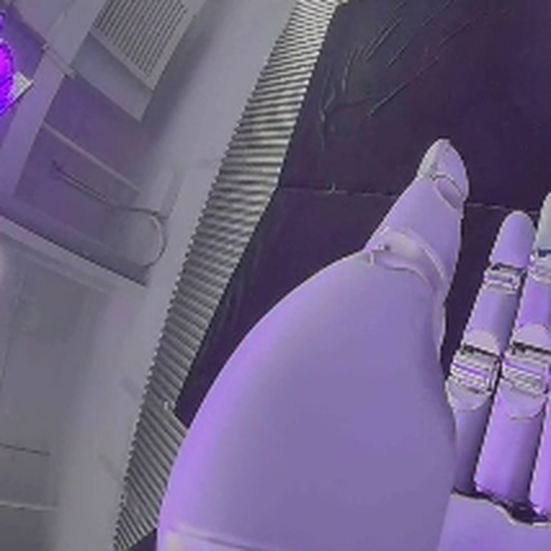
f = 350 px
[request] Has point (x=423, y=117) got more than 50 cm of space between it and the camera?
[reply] yes
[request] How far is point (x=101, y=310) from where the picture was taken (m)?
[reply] I'd say 1.926 m.
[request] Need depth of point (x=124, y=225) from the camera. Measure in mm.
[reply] It's 2126 mm away.
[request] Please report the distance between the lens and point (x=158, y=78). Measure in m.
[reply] The depth is 2.204 m.
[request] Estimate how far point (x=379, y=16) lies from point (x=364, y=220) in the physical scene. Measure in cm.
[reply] My estimate is 71.7 cm.
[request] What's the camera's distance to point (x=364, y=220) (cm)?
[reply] The depth is 92.5 cm.
